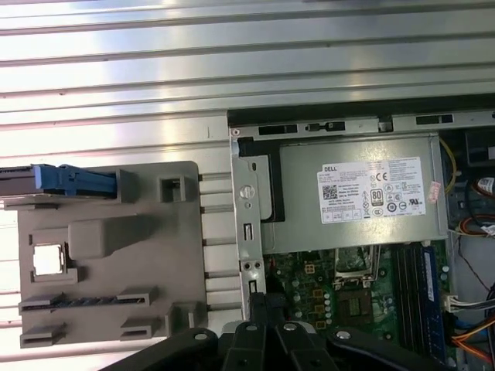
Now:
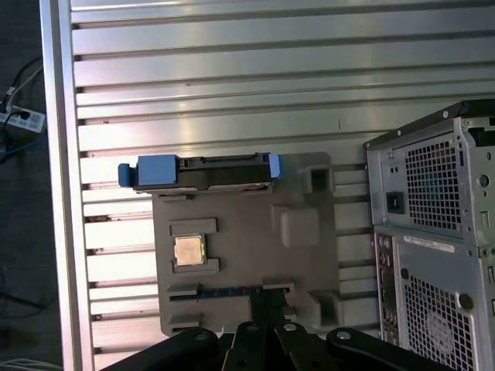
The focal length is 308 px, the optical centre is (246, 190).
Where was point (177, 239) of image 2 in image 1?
[36, 248]
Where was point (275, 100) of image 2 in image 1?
[144, 109]
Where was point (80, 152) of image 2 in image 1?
out of view
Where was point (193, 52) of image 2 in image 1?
[65, 62]
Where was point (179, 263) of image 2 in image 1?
[37, 272]
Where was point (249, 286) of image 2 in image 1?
[111, 296]
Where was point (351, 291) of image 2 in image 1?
[219, 302]
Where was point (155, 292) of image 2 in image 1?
[21, 302]
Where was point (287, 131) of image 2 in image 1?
[155, 140]
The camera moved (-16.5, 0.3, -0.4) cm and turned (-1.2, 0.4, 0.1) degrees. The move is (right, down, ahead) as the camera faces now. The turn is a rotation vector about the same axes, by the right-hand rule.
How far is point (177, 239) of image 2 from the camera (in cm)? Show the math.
In image 1: (36, 248)
Lens distortion: small
Without the rotation = (36, 248) rotated by (1.2, -0.4, -0.1) degrees = (34, 242)
Parallax in x = 34 - 177 = -143 px
Pixels from centre = 34 - 246 = -212 px
Depth = (focal length × move right - pixels from centre × move ahead) / parallax = (308 × (-16.5) - (-212) × (-0.4)) / (-143) = (-5082 - 84.8) / (-143) = -5166.8 / (-143) = 36.1 cm
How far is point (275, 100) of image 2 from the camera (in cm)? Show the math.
In image 1: (144, 109)
Lens distortion: small
Without the rotation = (144, 109) rotated by (1.2, -0.4, -0.1) degrees = (141, 102)
Parallax in x = 141 - 275 = -134 px
Pixels from centre = 141 - 246 = -105 px
Depth = (focal length × move right - pixels from centre × move ahead) / parallax = (308 × (-16.5) - (-105) × (-0.4)) / (-134) = (-5082 - 42) / (-134) = -5124 / (-134) = 38.2 cm
